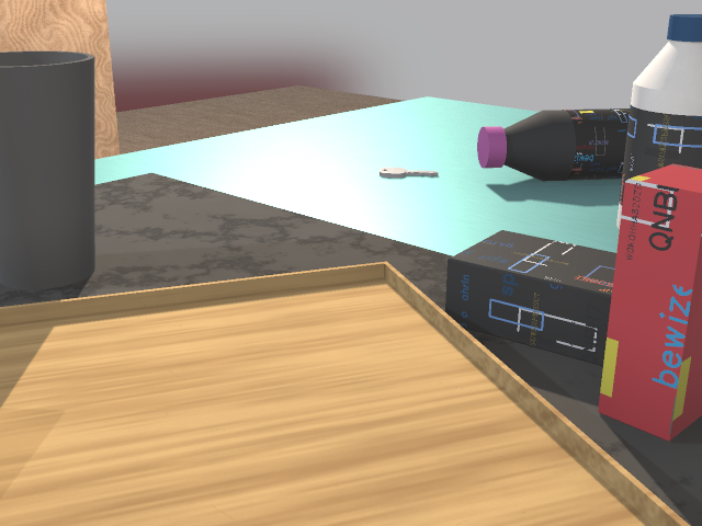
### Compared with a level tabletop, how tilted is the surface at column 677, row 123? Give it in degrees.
90 deg

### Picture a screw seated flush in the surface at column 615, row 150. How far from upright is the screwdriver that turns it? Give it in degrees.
88 deg

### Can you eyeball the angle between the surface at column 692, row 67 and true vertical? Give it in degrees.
35 deg

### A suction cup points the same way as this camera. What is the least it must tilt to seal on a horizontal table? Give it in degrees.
70 deg

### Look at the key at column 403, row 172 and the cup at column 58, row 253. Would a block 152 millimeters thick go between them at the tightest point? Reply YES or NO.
YES

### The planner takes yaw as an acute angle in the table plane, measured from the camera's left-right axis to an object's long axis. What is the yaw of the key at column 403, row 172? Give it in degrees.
6 deg

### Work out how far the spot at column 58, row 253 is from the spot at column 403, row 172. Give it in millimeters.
293 millimeters

